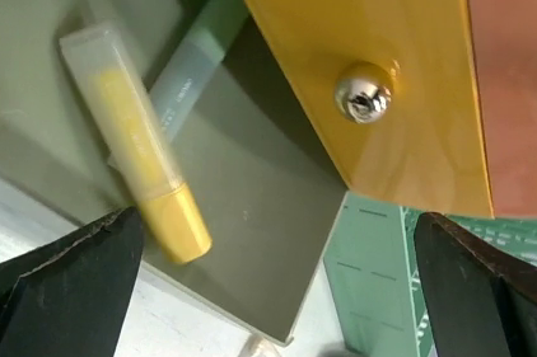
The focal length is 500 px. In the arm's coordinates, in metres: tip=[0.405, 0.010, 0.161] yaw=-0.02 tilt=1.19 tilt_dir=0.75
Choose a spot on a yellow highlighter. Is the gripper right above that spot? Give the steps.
Yellow highlighter: at (96, 55)
Going straight down, the gripper lands at: (9, 175)
Gap right in the image: about 0.009 m
Gap up in the image: about 0.050 m
Image right, in the arm's axes = (cos(yaw), sin(yaw)) = (cos(-0.02), sin(-0.02)) = (1.000, -0.020)
Image up, in the arm's axes = (-sin(yaw), cos(yaw)) = (0.020, 1.000)
Move = gap right * image right + gap up * image up = 0.009 * (1.000, -0.020) + 0.050 * (0.020, 1.000) = (0.010, 0.050) m
New position = tip + move = (0.405, 0.010) + (0.010, 0.050) = (0.415, 0.060) m
Length of the move = sqrt(0.010^2 + 0.050^2) = 0.051 m
Lined up (within 0.02 m)? 0.051 >= 0.02, so no
